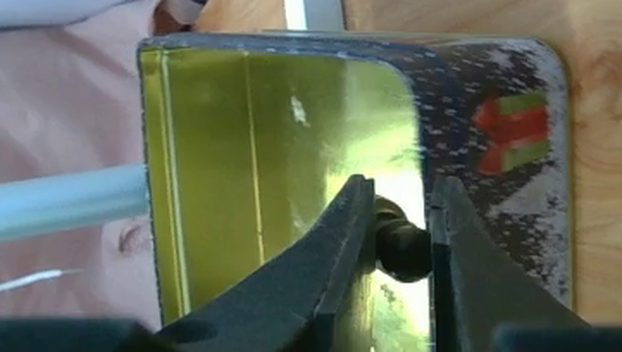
Q: Work out how far the point at [57, 14] is from the point at [534, 12]. I need it in mm. No need to be exact.
A: 616 mm
Q: Of the point at [57, 14] and the point at [621, 107], which is a longer way from the camera?
A: The point at [57, 14]
Q: please estimate depth for the point at [534, 12]
I need it in mm. No need to be exact.
A: 203 mm
Q: Say which is nearer to the lens: the point at [236, 68] or the point at [486, 107].
A: The point at [486, 107]
Q: Need depth of the point at [231, 278] from the camera. I need it in mm. No need to be exact.
A: 344 mm
Q: Find the distance between the point at [607, 4] and the camera. I need it in mm. No need to be exact.
A: 174 mm
